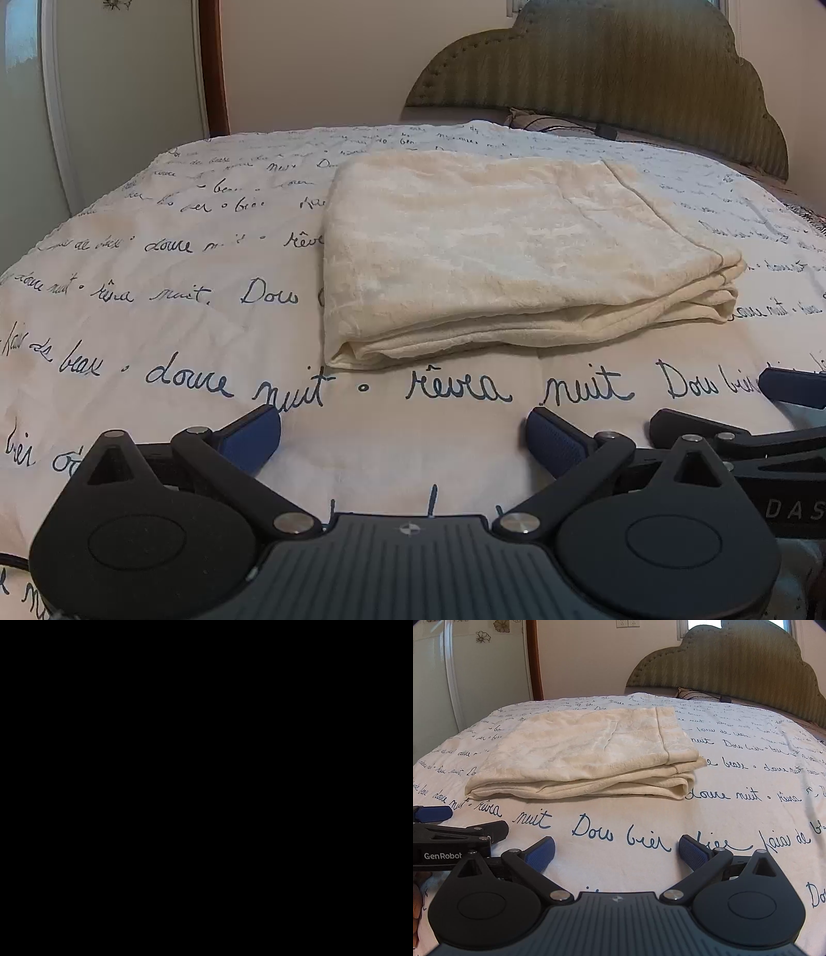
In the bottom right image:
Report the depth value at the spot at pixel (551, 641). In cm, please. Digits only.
114.7
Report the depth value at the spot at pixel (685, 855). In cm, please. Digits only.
12.3
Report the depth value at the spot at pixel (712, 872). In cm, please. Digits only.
6.8
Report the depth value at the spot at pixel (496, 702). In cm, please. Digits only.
99.5
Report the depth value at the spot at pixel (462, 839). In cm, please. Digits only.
9.1
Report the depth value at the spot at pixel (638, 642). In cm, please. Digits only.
109.7
